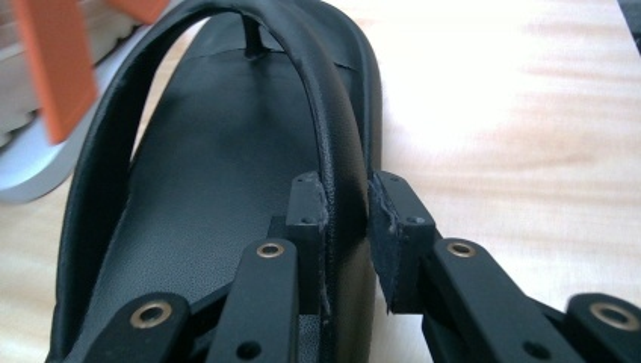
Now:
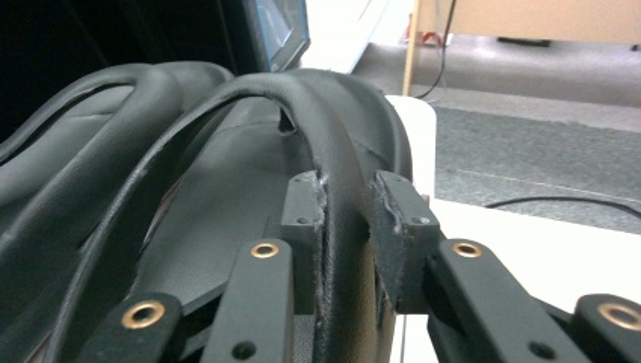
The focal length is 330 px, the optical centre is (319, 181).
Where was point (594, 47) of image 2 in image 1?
out of view
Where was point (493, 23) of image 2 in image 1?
out of view
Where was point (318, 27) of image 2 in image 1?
out of view
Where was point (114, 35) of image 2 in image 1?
out of view
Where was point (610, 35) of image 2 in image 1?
out of view
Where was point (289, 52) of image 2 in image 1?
out of view
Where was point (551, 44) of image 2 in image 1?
out of view
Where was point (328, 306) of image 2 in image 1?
moved
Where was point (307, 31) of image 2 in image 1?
out of view
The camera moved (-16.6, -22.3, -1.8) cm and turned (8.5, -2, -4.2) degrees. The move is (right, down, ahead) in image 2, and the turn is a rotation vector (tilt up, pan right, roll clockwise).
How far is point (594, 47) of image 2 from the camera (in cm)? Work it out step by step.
Same point in image 1: out of view, so can't triangulate
Depth by eye ≈ 174.0 cm
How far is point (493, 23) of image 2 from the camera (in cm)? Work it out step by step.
Same point in image 1: out of view, so can't triangulate
Depth by eye ≈ 122.1 cm
